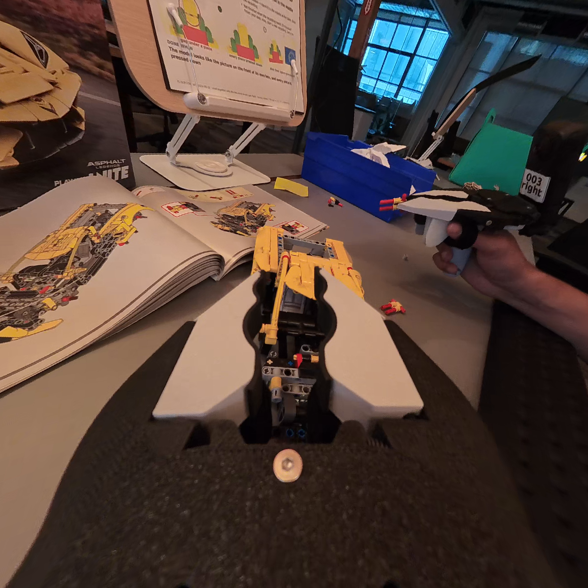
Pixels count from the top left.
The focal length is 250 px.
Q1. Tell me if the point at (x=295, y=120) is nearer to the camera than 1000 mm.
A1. yes

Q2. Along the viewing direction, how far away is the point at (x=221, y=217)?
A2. 358 mm

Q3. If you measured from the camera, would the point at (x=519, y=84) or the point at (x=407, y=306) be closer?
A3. the point at (x=407, y=306)

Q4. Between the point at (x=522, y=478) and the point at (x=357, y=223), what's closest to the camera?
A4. the point at (x=522, y=478)

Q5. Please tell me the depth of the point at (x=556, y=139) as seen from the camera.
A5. 252 mm

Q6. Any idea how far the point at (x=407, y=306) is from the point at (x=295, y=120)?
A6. 429 mm

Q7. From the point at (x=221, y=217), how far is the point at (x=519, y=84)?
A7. 7774 mm

